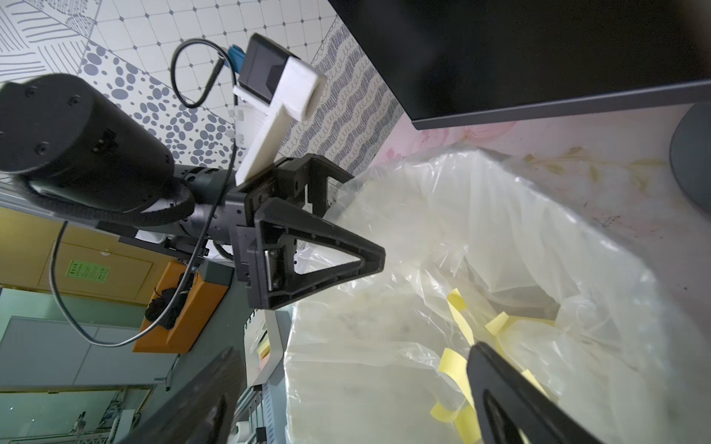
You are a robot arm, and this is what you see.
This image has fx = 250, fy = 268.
sensor-to-point at column 510, row 104 distance (cm) ... 22.9
Euclidean the point at column 390, row 318–the point at column 277, row 417 (cm) ... 59.6
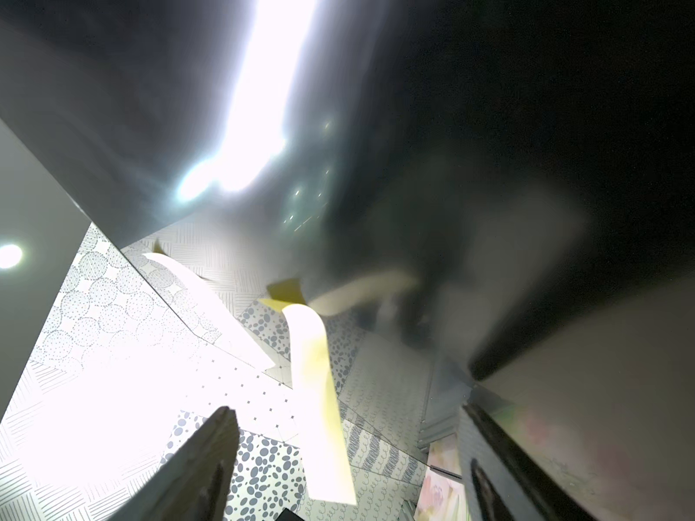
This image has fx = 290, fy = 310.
sensor-to-point at column 679, row 305 distance (cm) ... 3.9
Euclidean the point at column 113, row 475–the point at column 39, row 84 (cm) ... 91.0
